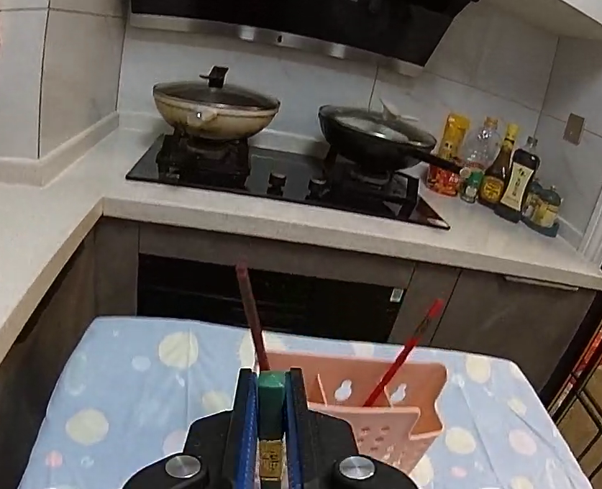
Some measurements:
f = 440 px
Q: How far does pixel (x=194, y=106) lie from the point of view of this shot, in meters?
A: About 0.928 m.
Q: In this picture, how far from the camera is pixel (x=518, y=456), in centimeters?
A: About 48.7 cm.
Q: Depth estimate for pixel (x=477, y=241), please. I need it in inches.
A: About 39.8 in.
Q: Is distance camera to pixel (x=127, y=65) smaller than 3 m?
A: Yes.
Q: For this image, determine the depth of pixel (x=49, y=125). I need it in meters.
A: About 0.768 m.
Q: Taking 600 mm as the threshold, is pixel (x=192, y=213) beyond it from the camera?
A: Yes.
